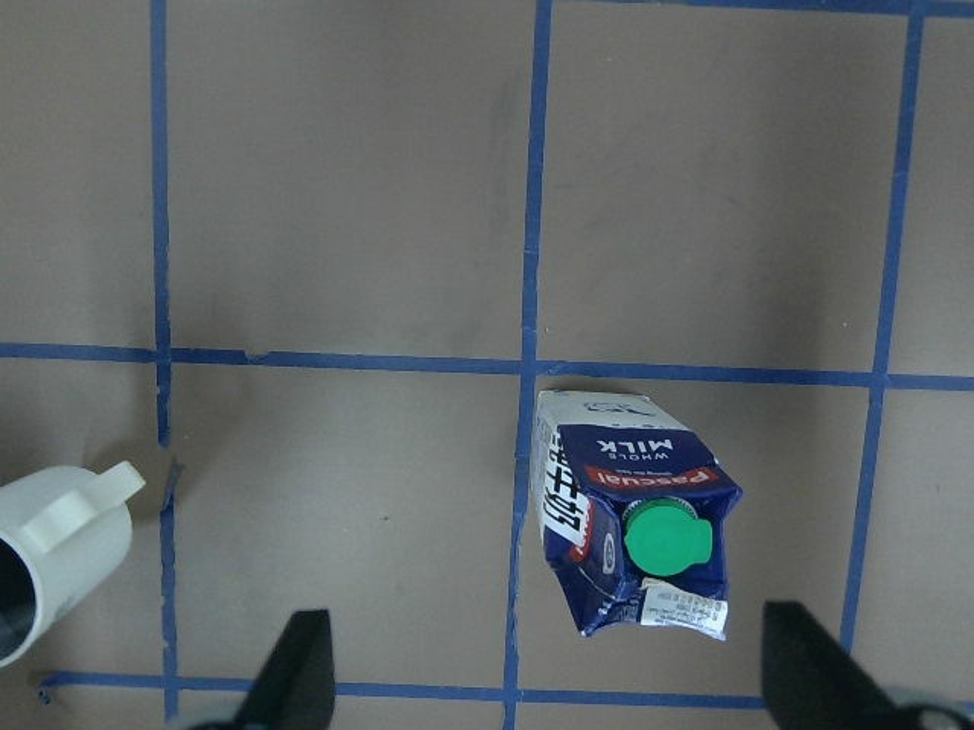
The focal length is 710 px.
[INFO] the green cap camera depth: 0.29 metres
[INFO] estimated width of the green cap: 0.03 metres
